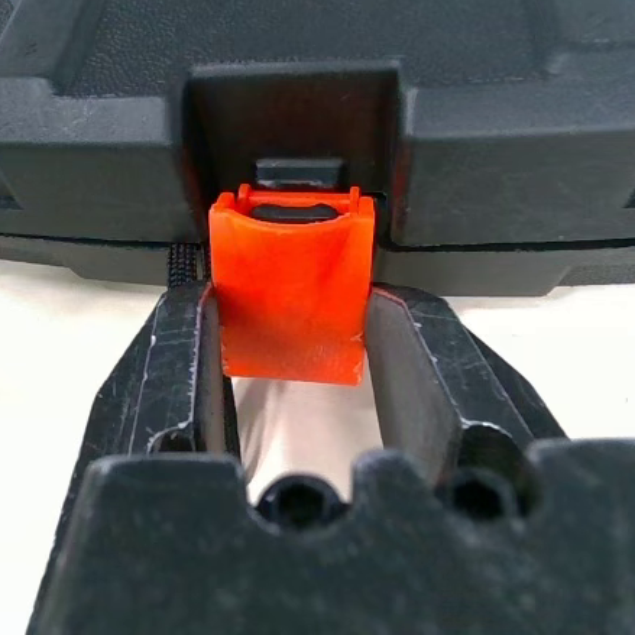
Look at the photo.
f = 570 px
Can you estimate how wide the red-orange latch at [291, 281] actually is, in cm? 2.7 cm
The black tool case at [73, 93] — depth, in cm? 9.5 cm
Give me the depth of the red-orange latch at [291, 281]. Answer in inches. 3.9 in
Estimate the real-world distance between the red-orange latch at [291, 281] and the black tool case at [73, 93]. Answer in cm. 4.8 cm
